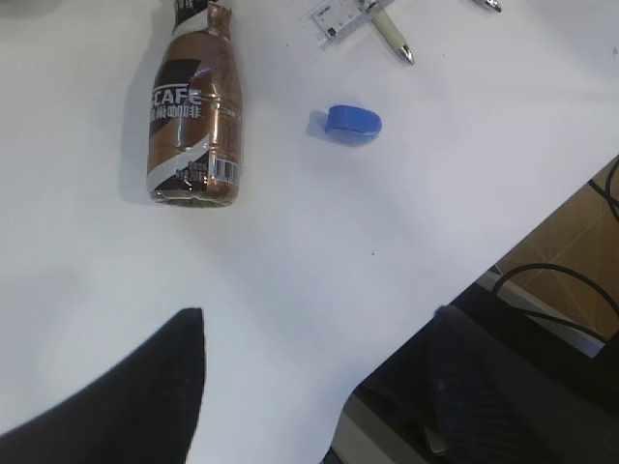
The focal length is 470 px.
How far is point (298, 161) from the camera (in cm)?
36.2
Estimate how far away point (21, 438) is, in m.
0.067
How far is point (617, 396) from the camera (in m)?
0.516
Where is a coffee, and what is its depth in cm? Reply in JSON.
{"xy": [193, 117], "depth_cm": 29.1}
